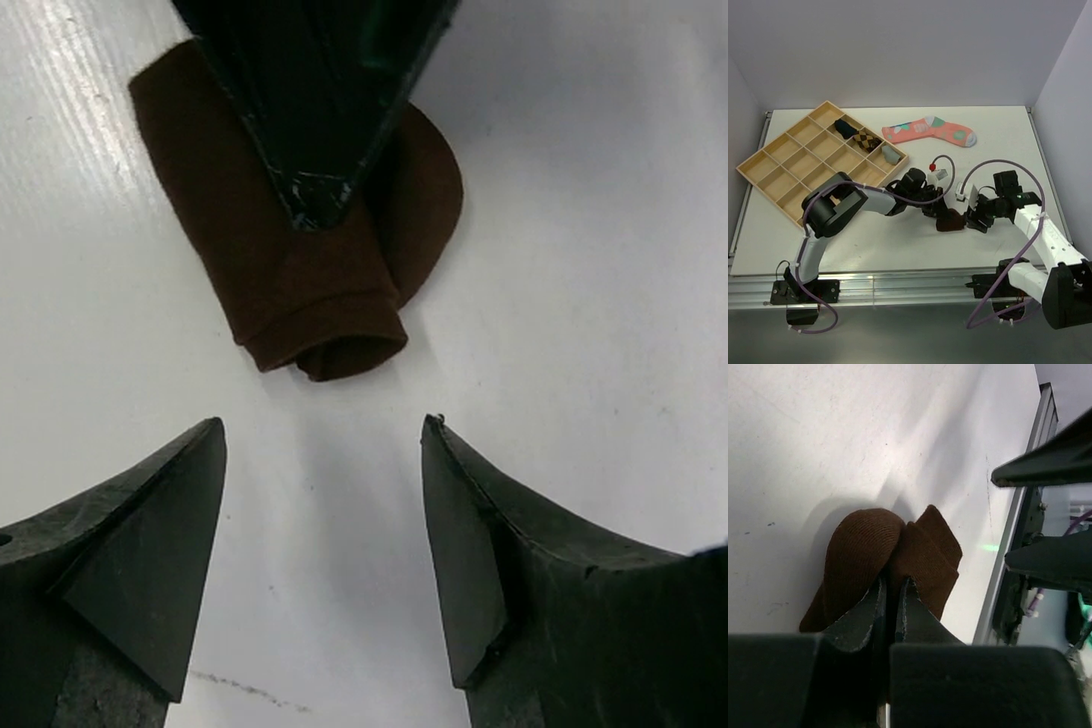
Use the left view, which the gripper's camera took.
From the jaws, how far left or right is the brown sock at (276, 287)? Taken left-right from the claw, the brown sock at (276, 287) is located 1.3 cm left.
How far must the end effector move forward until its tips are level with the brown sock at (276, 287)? The fingertips would draw even with the brown sock at (276, 287) after a forward move of 3.8 cm.
